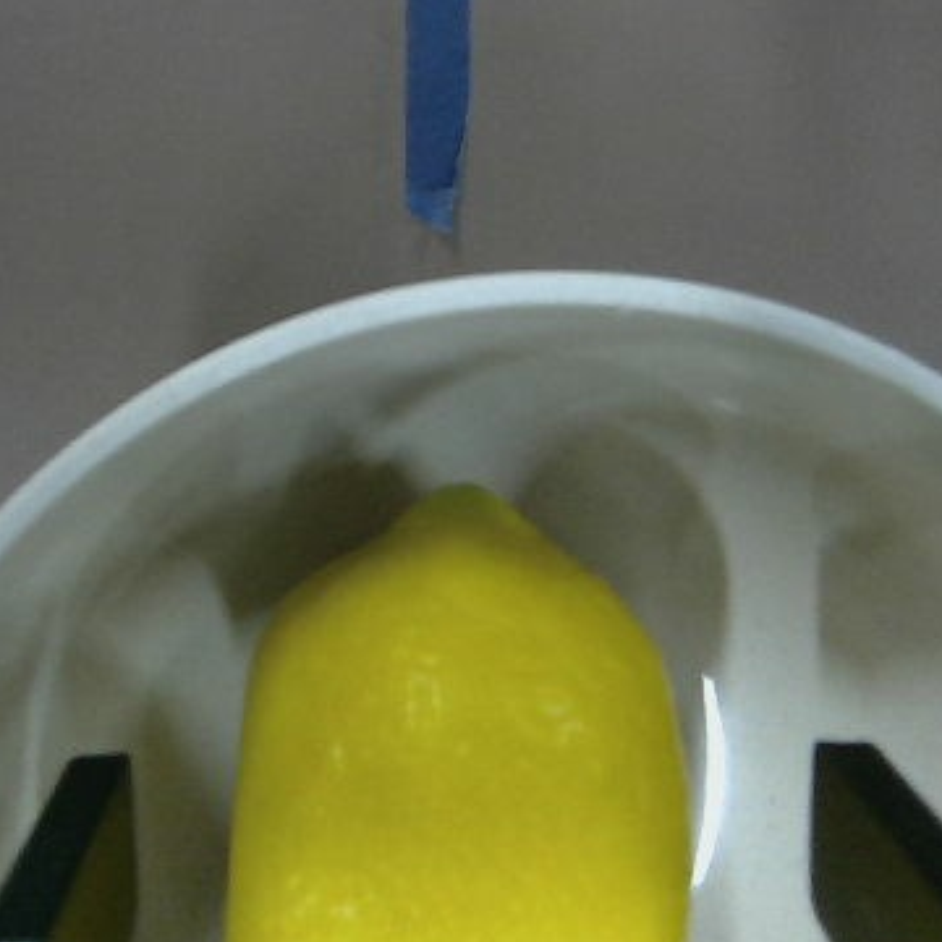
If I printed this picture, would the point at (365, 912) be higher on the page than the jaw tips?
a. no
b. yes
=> a
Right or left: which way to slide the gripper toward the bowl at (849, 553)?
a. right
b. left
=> a
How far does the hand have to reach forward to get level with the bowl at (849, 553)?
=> 1.1 centimeters
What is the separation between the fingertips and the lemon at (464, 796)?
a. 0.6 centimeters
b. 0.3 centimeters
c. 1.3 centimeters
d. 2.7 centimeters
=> d
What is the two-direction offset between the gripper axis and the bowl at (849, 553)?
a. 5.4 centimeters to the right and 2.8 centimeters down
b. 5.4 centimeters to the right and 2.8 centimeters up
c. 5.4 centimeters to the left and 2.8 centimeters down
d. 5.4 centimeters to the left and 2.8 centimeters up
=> b
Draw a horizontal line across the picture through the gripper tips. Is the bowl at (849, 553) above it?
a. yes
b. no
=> a
